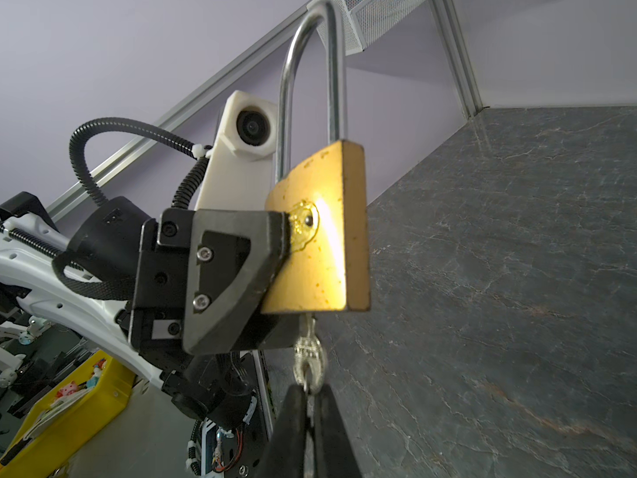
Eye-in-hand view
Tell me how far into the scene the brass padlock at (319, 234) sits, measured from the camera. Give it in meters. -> Roughly 0.085 meters from the viewpoint.
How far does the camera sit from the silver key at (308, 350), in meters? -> It's roughly 0.095 meters from the lens.
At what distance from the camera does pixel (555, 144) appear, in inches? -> 19.9 inches, roughly.
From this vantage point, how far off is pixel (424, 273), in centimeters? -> Estimated at 46.4 centimeters.
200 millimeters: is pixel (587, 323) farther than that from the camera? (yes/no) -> Yes.
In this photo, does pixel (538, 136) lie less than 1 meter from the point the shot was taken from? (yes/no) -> Yes.
